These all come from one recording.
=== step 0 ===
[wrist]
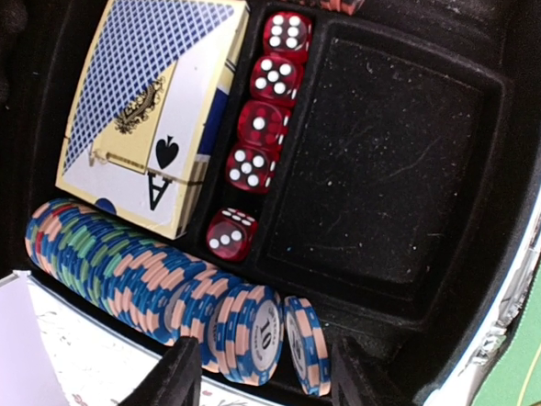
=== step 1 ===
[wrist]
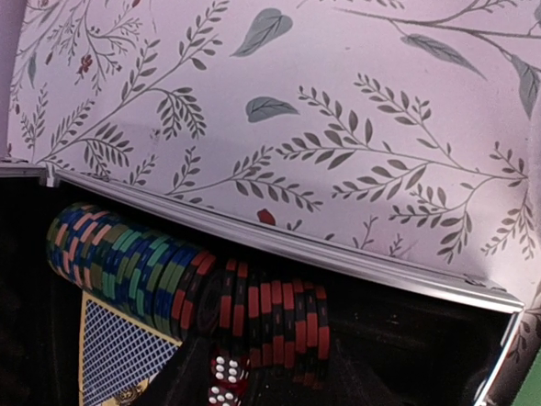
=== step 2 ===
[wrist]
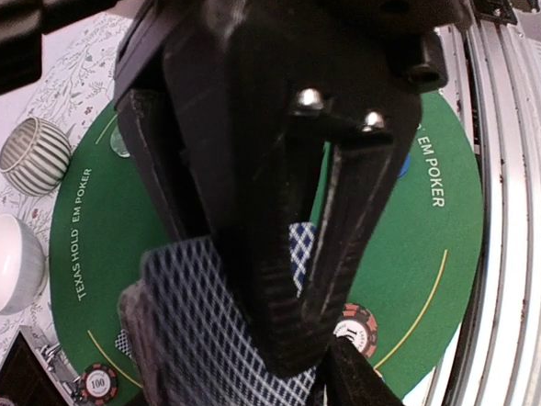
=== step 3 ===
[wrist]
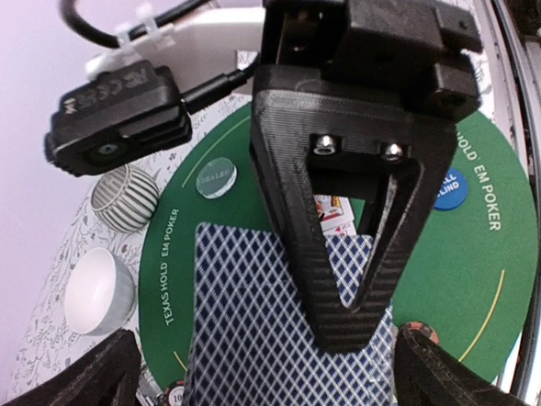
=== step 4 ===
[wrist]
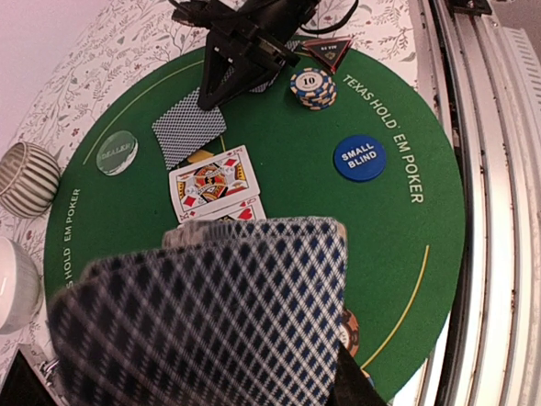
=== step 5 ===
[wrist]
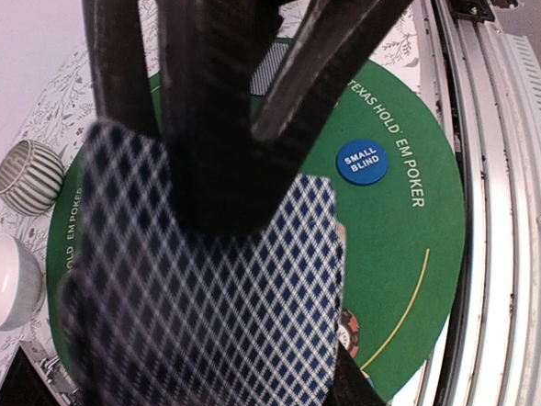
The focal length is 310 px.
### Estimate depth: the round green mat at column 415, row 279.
Depth: 22.8 cm.

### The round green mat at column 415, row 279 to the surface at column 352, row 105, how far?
Best guess: 18.5 cm.

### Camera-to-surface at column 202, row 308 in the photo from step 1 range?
Close to 9.8 cm.

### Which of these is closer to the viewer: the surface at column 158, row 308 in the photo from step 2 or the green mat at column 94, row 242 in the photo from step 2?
The surface at column 158, row 308 in the photo from step 2 is closer.

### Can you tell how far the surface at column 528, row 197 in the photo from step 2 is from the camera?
About 22.6 cm.

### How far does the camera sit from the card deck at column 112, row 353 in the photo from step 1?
12.9 cm or so.

